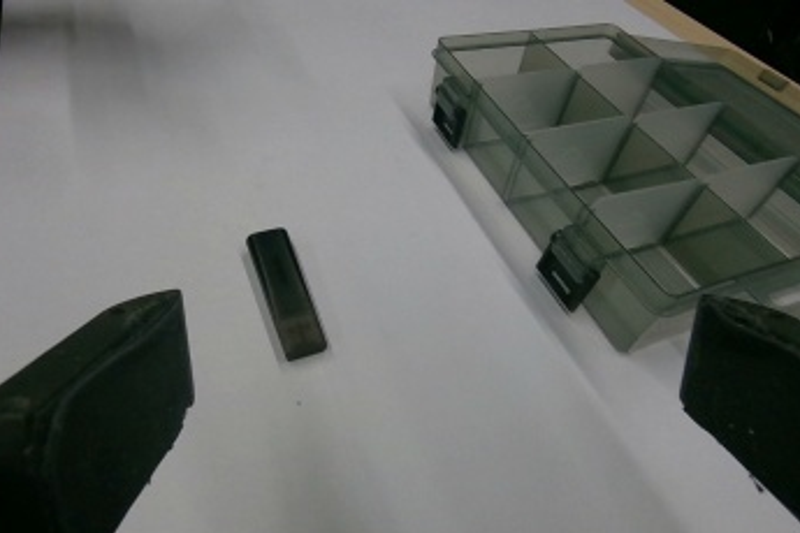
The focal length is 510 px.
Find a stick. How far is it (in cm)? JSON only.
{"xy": [286, 293], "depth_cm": 20.2}
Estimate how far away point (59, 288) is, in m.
0.20
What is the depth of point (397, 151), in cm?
28.1
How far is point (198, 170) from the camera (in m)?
0.26
